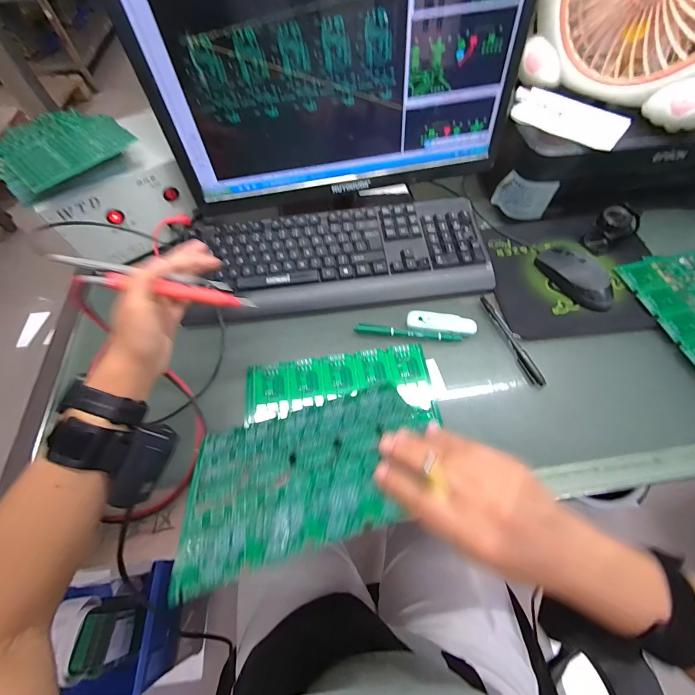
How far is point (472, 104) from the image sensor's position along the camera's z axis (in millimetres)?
432

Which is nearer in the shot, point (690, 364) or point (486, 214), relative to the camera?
point (690, 364)

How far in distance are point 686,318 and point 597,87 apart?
1.082ft

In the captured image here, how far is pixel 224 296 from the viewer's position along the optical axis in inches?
13.04

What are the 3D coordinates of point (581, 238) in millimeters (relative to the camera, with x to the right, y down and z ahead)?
(356, -166, 501)

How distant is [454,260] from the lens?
465mm

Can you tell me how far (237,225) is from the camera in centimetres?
48.8

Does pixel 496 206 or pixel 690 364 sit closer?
pixel 690 364

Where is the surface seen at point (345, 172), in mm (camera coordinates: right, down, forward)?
(-2, -248, 464)

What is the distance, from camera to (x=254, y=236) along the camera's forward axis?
1.582ft

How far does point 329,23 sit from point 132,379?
1.351 feet

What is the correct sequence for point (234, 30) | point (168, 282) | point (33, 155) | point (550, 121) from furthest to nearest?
point (550, 121)
point (33, 155)
point (234, 30)
point (168, 282)

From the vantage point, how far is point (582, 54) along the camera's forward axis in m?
0.430

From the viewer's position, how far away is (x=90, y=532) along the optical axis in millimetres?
280

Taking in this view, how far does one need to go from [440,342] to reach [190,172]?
0.398m

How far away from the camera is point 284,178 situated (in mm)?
462

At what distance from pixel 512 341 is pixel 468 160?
0.274m

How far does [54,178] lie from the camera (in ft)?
1.209

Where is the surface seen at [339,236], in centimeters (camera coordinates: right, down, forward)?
(-1.2, -16.1, 47.7)

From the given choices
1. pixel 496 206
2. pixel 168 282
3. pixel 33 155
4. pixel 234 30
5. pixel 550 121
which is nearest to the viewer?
pixel 168 282

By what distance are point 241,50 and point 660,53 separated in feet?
1.569

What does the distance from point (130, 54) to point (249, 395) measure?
379 millimetres

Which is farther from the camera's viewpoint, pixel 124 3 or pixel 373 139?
pixel 373 139
